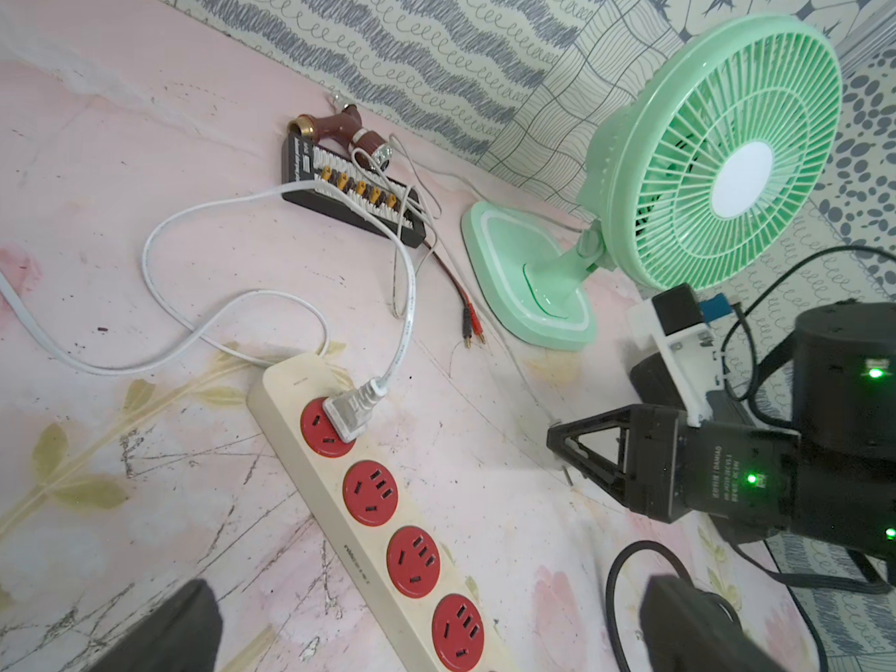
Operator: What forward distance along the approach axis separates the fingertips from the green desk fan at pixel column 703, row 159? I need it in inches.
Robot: 12.9
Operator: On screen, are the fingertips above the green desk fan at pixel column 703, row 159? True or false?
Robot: false
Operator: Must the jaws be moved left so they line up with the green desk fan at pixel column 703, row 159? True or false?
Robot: false
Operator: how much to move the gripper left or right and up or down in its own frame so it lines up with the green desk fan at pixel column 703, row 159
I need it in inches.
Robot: right by 8.7, then up by 2.1
